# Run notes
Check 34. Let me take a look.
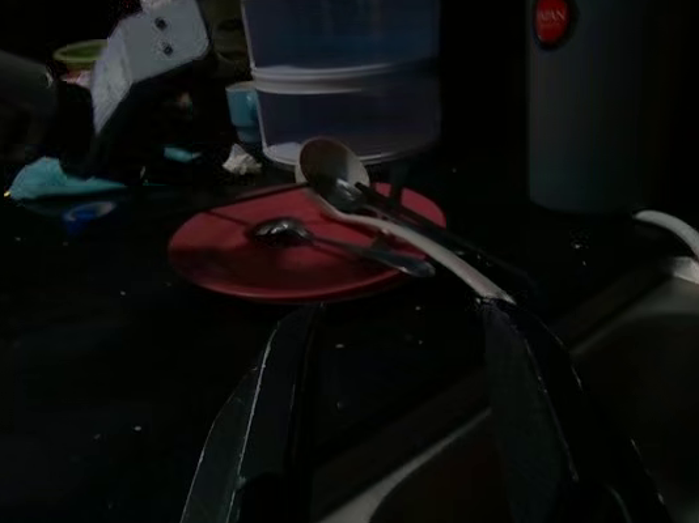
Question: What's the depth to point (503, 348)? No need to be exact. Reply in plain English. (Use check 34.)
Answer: I'd estimate 10 centimeters.

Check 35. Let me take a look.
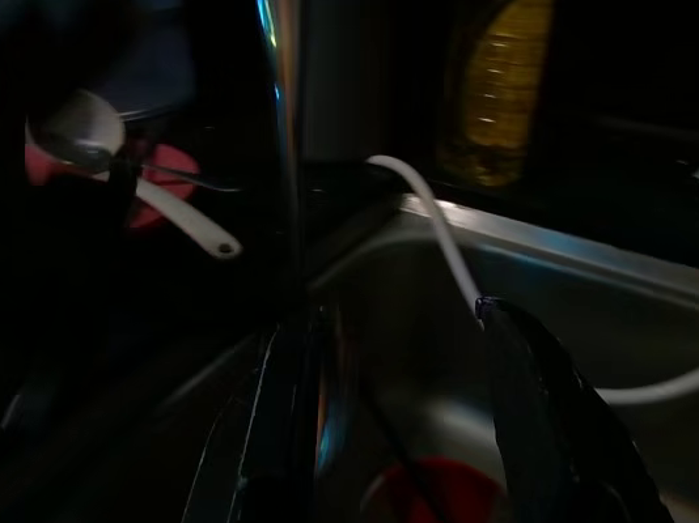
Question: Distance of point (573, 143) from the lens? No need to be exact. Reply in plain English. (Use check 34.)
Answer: 42 centimeters, roughly.

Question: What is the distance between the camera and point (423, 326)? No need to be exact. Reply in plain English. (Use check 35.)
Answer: I'd say 45 centimeters.

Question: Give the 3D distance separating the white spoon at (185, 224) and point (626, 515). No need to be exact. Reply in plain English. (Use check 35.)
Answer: My estimate is 30 centimeters.

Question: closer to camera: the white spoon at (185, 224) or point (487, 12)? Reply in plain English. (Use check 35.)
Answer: The white spoon at (185, 224), I think.

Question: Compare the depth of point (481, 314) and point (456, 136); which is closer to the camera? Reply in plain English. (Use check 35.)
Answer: Should be point (481, 314).

